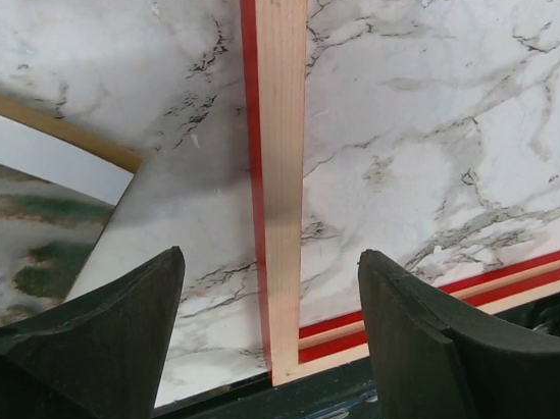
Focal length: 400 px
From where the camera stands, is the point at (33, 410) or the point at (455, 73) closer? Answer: The point at (33, 410), it seems.
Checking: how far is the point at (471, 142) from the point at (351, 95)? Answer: Approximately 3.1 inches.
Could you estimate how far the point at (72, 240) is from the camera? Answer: The point at (72, 240) sits about 5.9 inches away.
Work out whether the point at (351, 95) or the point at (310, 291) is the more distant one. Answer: The point at (310, 291) is more distant.
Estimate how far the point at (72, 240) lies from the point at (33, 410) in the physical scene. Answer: Approximately 3.9 inches.
